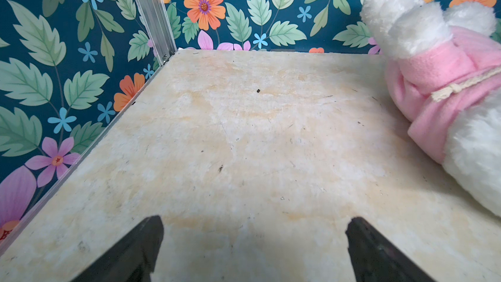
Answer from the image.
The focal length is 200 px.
Operator: is the gripper right of the white plush bunny at 461,96
Reply YES or NO.
Robot: NO
